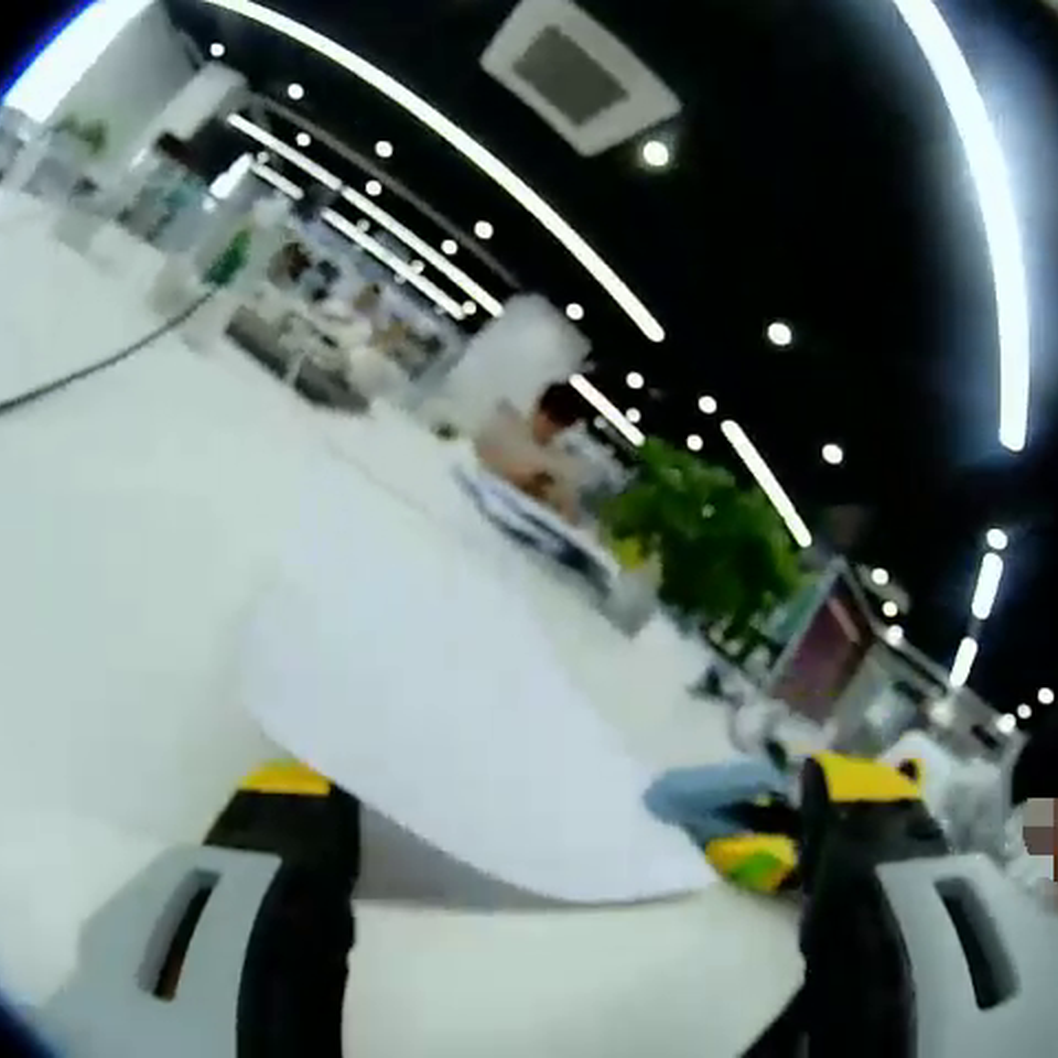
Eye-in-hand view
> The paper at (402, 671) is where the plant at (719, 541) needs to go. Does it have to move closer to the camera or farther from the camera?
Closer
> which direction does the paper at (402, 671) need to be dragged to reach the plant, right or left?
Right
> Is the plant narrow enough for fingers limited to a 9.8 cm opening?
No
